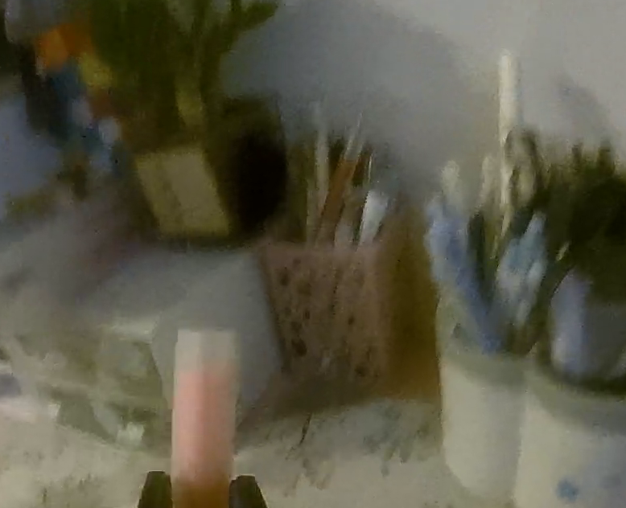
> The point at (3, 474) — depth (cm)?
33.2 centimeters from the camera.
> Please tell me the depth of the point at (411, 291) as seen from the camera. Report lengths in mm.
Roughly 374 millimeters from the viewpoint.
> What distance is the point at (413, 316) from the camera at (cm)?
The depth is 38.2 centimeters.
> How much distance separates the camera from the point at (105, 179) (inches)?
Approximately 13.7 inches.
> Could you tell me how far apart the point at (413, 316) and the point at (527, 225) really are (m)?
Best guess: 0.167 meters.
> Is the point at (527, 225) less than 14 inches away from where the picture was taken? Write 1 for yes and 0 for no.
1
